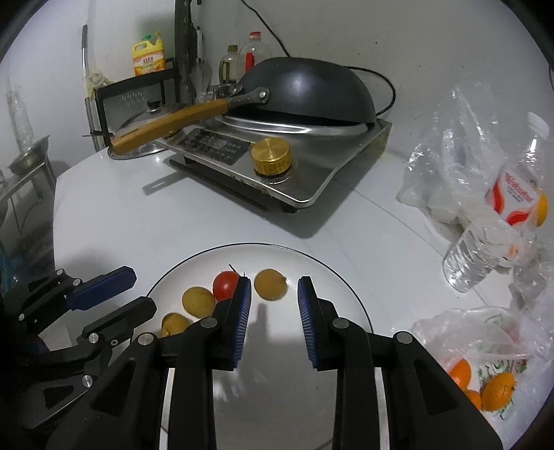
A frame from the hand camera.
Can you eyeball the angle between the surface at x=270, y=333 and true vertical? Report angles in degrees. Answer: 88
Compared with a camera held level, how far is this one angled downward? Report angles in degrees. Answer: 43
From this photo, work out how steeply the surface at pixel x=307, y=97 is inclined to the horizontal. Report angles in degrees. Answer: 57
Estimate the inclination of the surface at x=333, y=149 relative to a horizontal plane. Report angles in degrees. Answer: 2
